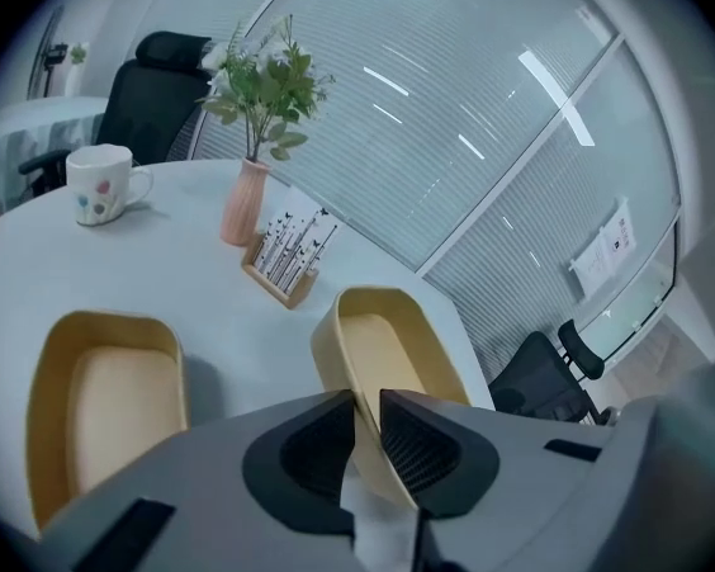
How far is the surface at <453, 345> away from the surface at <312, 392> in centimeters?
40.4 cm.
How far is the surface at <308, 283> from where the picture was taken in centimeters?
25.5 cm.
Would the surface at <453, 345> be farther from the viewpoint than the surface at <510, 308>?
No.
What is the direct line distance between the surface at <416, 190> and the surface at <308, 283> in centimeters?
52.8 cm.
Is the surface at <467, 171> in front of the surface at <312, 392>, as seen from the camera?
No.
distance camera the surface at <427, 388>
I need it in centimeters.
15.9 cm.
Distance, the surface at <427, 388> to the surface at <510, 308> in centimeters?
87.7 cm.
